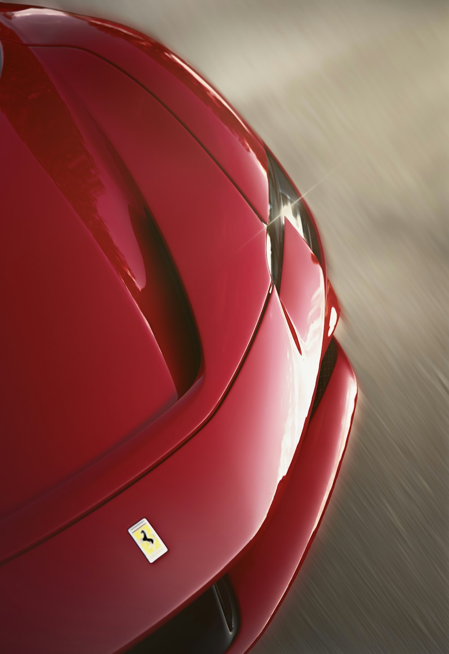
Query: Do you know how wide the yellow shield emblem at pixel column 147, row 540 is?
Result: 0.04m
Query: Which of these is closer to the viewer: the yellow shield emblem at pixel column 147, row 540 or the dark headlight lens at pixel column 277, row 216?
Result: the yellow shield emblem
